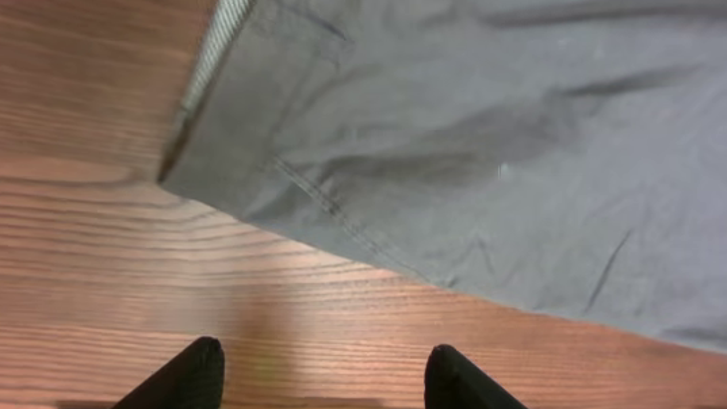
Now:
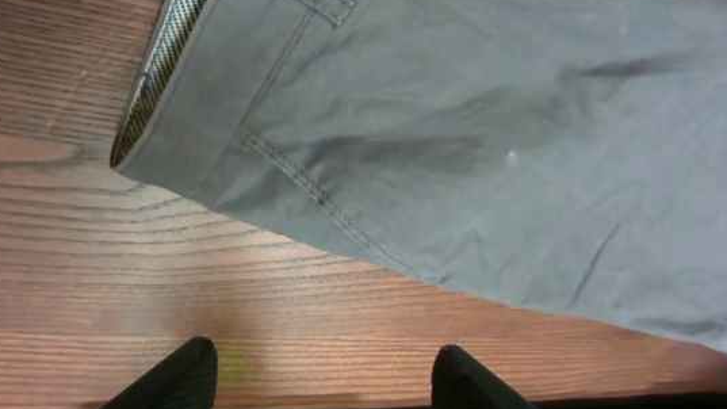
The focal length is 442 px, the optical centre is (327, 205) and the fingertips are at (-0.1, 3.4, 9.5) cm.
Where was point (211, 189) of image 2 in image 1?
[238, 202]
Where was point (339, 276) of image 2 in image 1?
[357, 283]
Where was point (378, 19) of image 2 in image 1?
[374, 57]
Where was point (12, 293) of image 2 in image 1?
[79, 291]
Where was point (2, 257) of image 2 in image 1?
[73, 261]
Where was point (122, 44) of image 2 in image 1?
[169, 87]
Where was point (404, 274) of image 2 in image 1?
[415, 279]
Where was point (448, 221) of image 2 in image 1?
[450, 228]
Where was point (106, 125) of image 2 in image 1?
[155, 151]
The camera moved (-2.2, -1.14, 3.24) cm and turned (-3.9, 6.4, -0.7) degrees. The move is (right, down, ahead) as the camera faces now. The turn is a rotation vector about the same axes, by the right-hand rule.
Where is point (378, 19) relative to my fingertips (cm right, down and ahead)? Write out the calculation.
Match in image 1: (374, 57)
Lens distortion: small
Corrected for the turn = (374, 57) rotated by (3.9, -6.4, 0.7) degrees = (327, 24)
Parallax in x = 327 - 378 = -51 px
Pixels from centre = 327 - 327 = 0 px
Depth = (focal length * move right - pixels from centre * move ahead) / parallax = (442 * (-2.2) - 0 * 3.24) / (-51) = (-972.4 - 0) / (-51) = -972.4 / (-51) = 19.1 cm
Right of the camera = (x - centre x) * depth / focal length = (378 - 327) * 19.1 / 442 = 2.2 cm
Down from the camera = (y - centre y) * depth / focal length = (19 - 205) * 19.1 / 442 = -8.0 cm
From the fingertips = (right, down, depth) - fingertips = (2.2, -8.0, 19.1) - (-0.1, 3.4, 9.5) = (2.3, -11.4, 9.6) cm
Is that point where the fingertips would close? no
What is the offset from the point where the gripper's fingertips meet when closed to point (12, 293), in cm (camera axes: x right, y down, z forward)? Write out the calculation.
Match in image 1: (79, 291)
Lens distortion: small
Corrected for the turn = (79, 291) rotated by (3.9, -6.4, 0.7) degrees = (12, 262)
Parallax in y = 262 - 293 = -31 px
Pixels from centre = 262 - 205 = 57 px
Depth = (focal length * move down - pixels from centre * move ahead) / parallax = (442 * (-1.14) - 57 * 3.24) / (-31) = (-503.88 - 184.68) / (-31) = -688.56 / (-31) = 22.2 cm
Right of the camera: about -16.0 cm
Down from the camera: about 4.5 cm
From the fingertips = (right, down, depth) - fingertips = (-16.0, 4.5, 22.2) - (-0.1, 3.4, 9.5) = (-15.9, 1.1, 12.7) cm
Is that point where the fingertips would close? no
